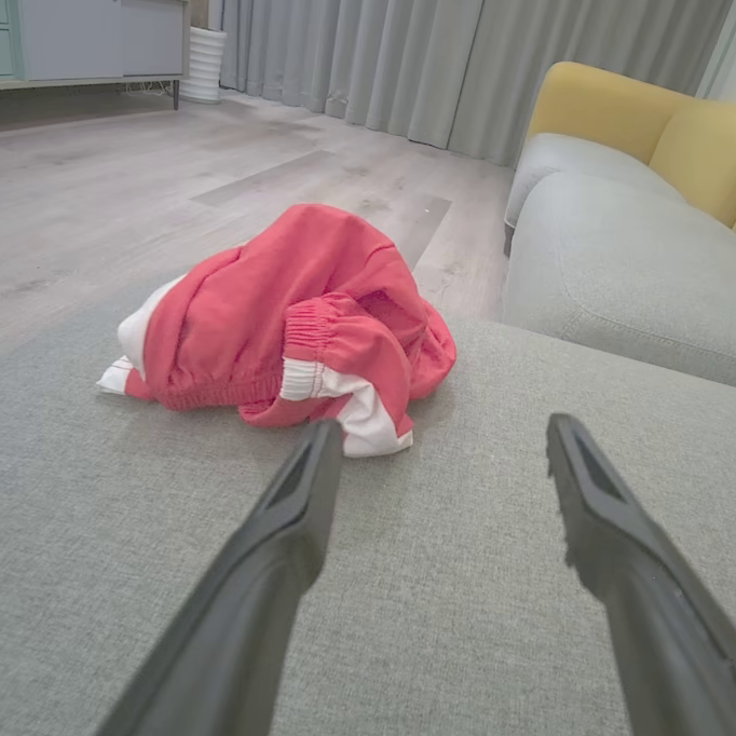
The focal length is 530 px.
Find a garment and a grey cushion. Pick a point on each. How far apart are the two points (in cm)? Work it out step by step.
Garment: pixel (295, 332), depth ≈ 22.1 cm
Grey cushion: pixel (640, 281), depth ≈ 74.3 cm
Difference in the image plane ≈ 36.6 cm
Depth difference = 74.3 − 22.1 = 52.2 cm
Total distance = √(difference in the image plane² + depth difference²) = √(36.6² + 52.2²) = 63.8 cm
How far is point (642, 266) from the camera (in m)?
0.799
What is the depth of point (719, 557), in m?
0.267
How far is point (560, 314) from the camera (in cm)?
70.7
